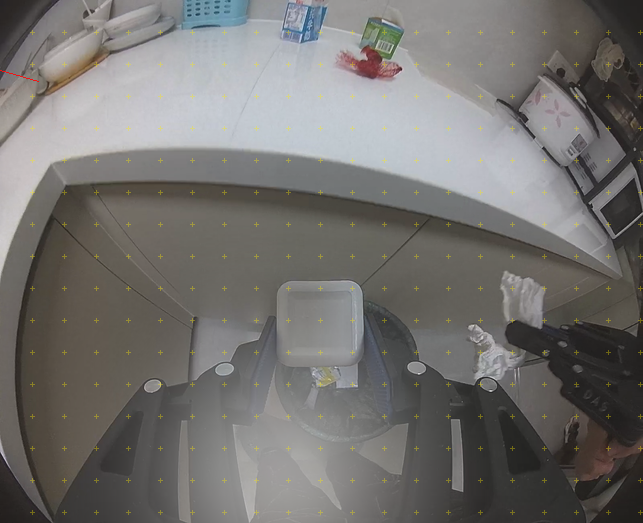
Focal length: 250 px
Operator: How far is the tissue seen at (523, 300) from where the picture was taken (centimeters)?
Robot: 13.4
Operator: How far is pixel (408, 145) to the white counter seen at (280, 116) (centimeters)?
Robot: 11.4
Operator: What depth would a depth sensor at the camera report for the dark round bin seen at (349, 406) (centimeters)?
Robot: 53.7
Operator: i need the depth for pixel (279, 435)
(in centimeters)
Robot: 70.7
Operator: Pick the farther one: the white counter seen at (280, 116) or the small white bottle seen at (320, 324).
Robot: white counter
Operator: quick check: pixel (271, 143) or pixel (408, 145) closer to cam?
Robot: pixel (271, 143)
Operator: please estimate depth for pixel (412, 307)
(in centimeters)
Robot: 57.9
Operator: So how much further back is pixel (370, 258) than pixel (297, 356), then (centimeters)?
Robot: 24.0
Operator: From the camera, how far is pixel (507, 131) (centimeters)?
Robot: 33.7
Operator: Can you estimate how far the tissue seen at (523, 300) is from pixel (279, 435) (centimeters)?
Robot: 85.8
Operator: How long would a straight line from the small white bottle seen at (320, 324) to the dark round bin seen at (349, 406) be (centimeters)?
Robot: 54.2
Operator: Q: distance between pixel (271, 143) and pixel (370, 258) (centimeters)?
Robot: 22.8
